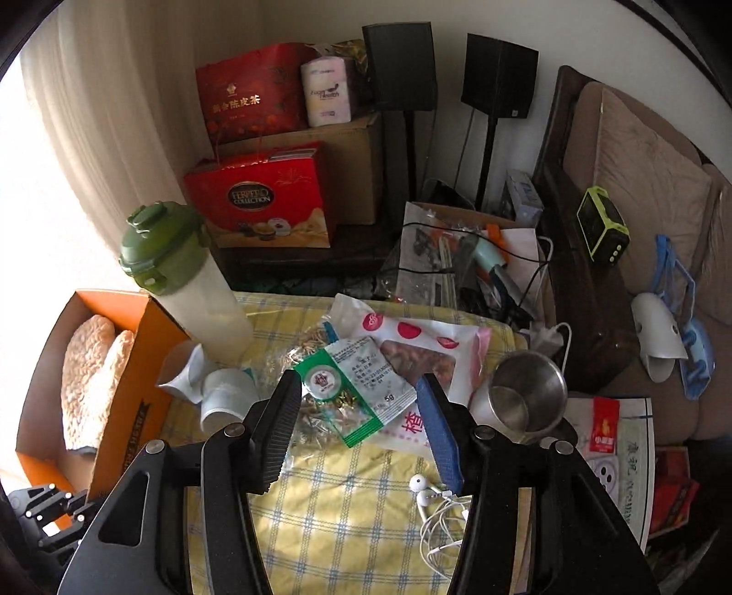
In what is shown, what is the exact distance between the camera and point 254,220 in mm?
607

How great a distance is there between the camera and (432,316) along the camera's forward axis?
0.322 metres

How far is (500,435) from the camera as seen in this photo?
2.81 inches

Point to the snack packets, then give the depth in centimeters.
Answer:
(361, 389), 23.1 centimeters

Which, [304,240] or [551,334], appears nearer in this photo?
[551,334]

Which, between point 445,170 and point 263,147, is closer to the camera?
point 263,147

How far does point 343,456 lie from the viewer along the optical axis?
0.738ft

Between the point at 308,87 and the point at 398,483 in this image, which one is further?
the point at 308,87

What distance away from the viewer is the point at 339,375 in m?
0.237

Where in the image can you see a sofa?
(641, 182)

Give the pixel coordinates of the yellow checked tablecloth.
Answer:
(338,512)

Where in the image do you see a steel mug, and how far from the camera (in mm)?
[525, 393], 210 mm

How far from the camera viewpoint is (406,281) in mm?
522

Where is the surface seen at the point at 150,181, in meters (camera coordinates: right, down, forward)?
(-0.379, -0.221, 0.367)

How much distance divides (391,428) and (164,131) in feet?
2.201

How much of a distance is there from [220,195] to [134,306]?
0.386 meters

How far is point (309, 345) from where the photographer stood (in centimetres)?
26.9

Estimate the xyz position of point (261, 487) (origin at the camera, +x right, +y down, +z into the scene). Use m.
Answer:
(-0.027, 0.050, 0.062)

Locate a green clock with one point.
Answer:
(603, 224)

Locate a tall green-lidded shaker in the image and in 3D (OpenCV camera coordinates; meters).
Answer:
(182, 279), at (-0.138, -0.019, 0.187)

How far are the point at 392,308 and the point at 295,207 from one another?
1.186 feet

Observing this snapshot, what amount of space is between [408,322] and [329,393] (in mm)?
100

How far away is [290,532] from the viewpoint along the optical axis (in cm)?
18.0
